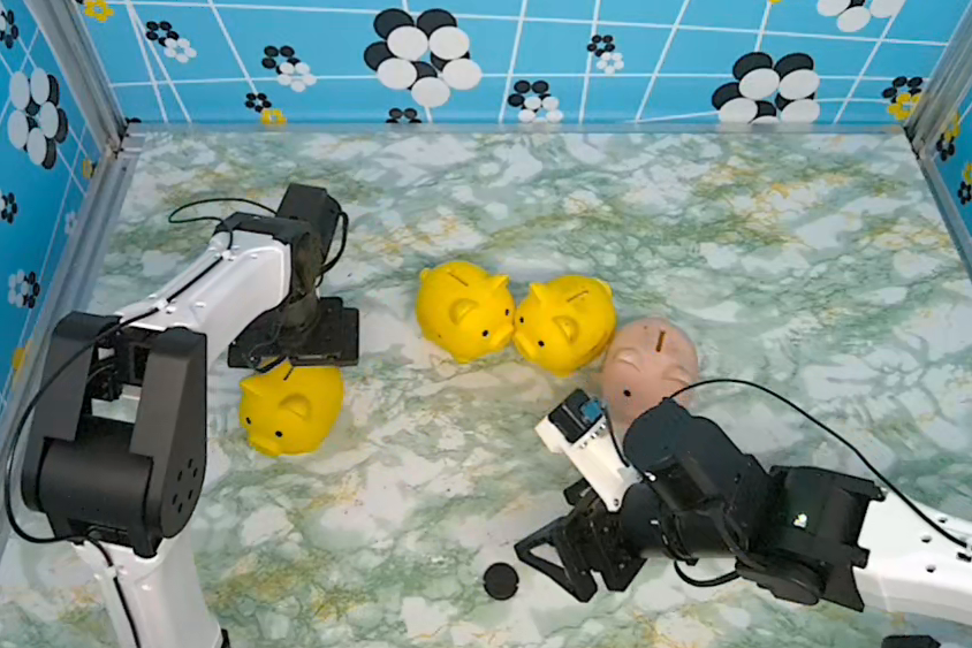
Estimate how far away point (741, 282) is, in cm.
106.1
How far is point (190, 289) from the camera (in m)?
0.589
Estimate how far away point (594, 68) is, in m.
1.200
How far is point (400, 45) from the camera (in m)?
1.164
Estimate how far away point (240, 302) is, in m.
0.623
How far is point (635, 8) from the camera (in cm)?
111.5
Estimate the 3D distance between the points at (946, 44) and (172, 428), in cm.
109.9
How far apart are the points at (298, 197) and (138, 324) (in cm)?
29.9
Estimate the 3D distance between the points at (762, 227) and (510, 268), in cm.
34.0
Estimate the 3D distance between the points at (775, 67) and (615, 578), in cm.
79.1
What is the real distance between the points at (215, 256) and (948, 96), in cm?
105.0
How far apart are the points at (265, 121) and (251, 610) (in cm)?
68.2
